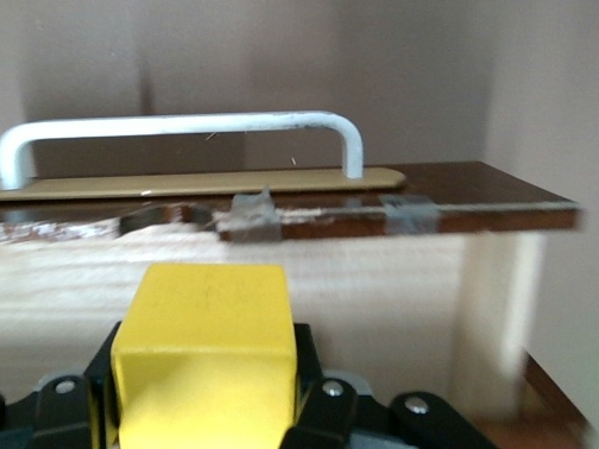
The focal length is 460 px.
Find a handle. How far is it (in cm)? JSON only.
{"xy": [11, 155], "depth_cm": 20.8}
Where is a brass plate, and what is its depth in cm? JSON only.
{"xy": [378, 178], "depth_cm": 20.9}
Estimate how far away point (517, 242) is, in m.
0.20
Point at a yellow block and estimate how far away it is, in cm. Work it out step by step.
Location: (203, 352)
Edges: (112, 364), (295, 364)
Apparent span = 295 - 112 = 183 px
Physical span: about 4.9 cm
Distance = focal length * physical span / apparent span = 460 * 4.9 / 183 = 12.3 cm
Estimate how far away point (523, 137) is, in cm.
36.0
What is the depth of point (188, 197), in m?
0.20
